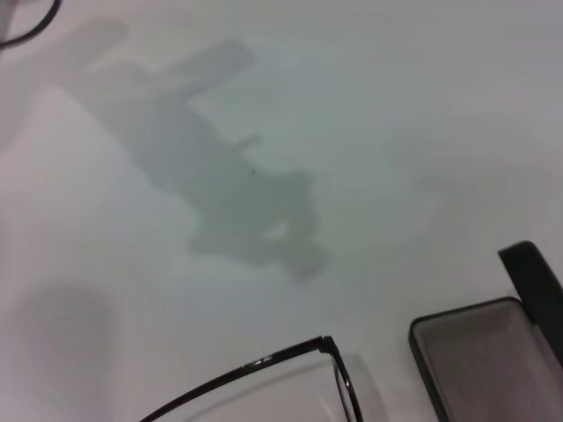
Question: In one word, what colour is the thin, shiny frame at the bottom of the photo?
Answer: Black

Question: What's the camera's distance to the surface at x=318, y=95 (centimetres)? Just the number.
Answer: 41.6

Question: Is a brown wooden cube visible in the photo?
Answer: No, there is none.

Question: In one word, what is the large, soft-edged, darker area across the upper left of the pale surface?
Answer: Shadow

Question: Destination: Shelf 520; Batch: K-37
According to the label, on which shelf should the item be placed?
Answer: The item should be placed on Shelf 520.

